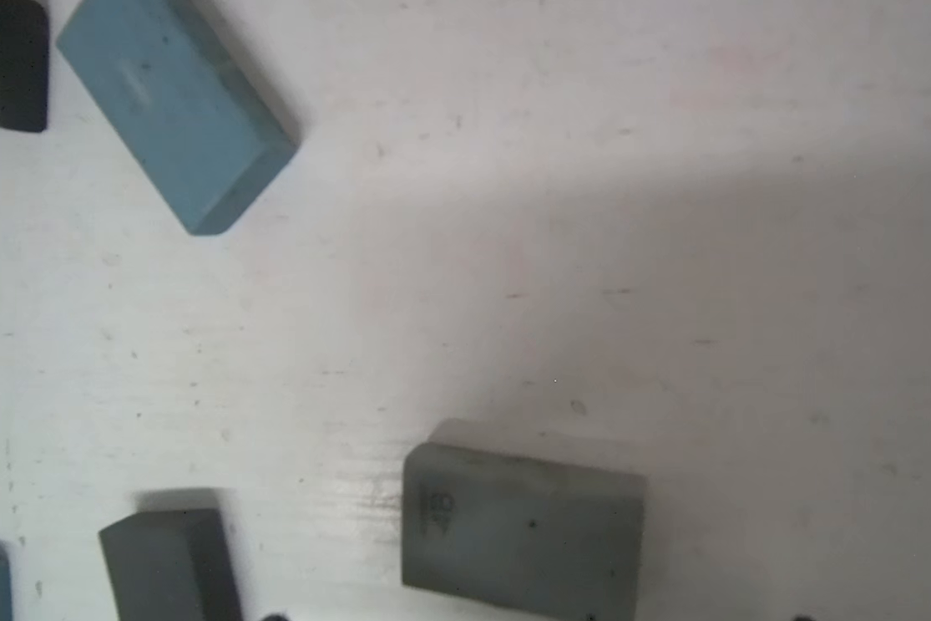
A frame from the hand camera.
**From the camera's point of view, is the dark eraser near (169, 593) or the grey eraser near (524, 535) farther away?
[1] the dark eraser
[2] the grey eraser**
1

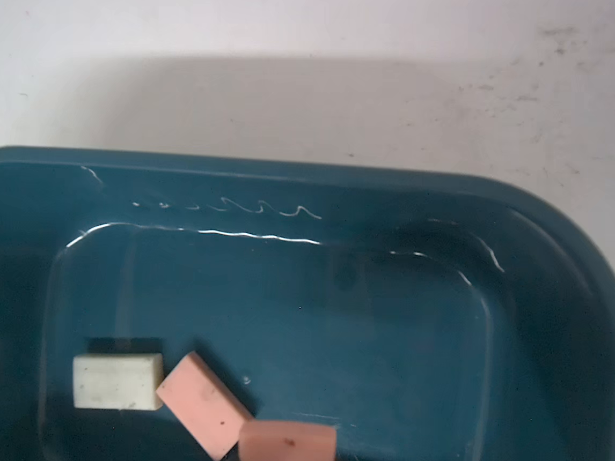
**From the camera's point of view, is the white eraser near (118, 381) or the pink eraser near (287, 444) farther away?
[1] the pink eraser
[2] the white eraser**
2

